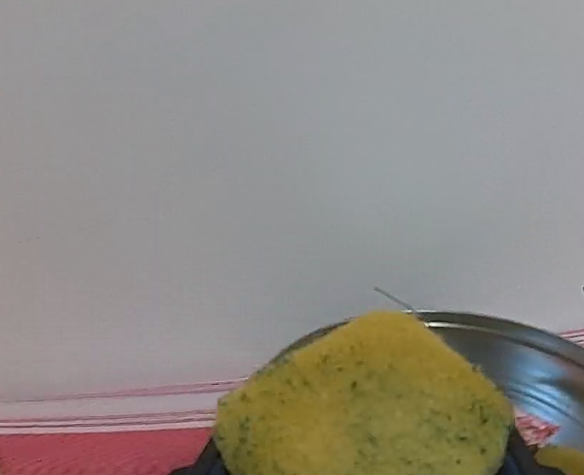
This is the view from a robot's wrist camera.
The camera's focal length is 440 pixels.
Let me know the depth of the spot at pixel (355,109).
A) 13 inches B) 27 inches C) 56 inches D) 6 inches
A)
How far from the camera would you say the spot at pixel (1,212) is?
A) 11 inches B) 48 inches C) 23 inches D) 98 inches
A)
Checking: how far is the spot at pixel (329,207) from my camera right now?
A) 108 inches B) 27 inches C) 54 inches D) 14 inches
D)
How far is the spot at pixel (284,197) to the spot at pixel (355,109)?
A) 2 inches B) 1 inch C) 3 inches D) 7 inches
C)
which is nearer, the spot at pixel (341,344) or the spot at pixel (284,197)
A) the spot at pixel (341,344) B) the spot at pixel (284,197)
A)
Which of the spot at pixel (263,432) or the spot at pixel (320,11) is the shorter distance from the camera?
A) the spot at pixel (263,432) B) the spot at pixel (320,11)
A)
